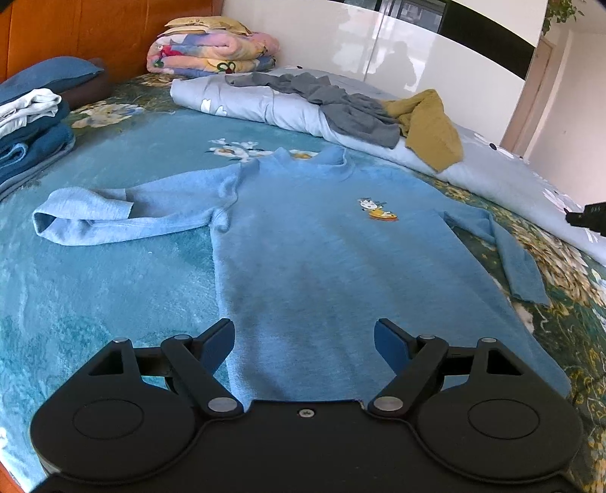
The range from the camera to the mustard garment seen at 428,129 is 51.6 cm.
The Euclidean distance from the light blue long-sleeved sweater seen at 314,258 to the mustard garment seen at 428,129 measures 44.1 cm.
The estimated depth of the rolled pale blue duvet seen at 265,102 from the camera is 54.3 cm.
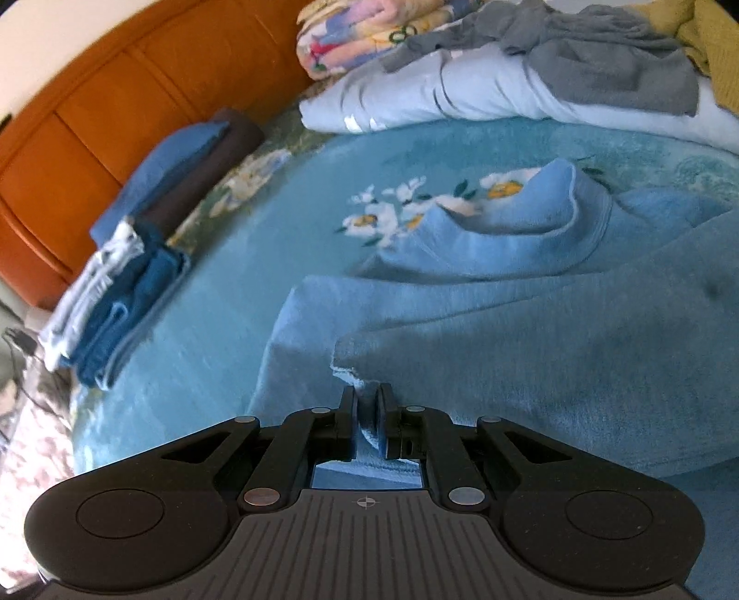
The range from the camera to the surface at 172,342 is 36.0 cm.
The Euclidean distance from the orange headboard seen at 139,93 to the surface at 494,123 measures 91.2 cm.
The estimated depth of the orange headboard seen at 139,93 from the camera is 63.7 cm.
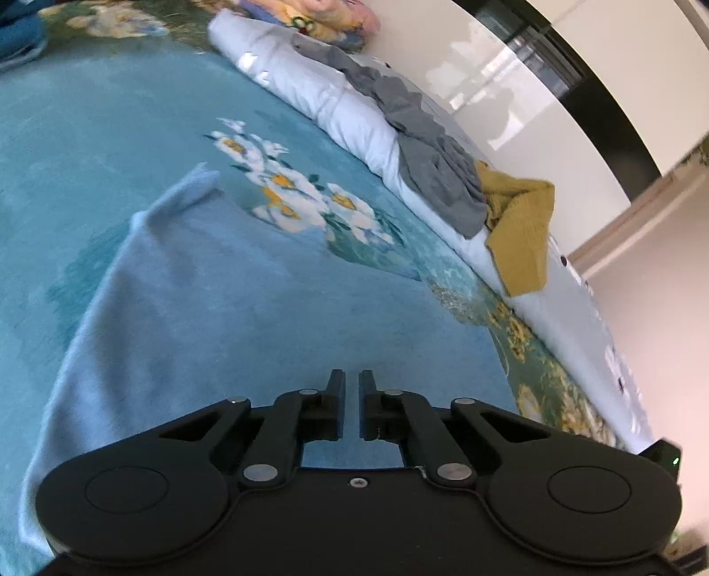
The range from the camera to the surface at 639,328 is 203.3 cm.
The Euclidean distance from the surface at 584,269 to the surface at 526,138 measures 227.1 cm.
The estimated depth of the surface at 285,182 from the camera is 30.6 cm.
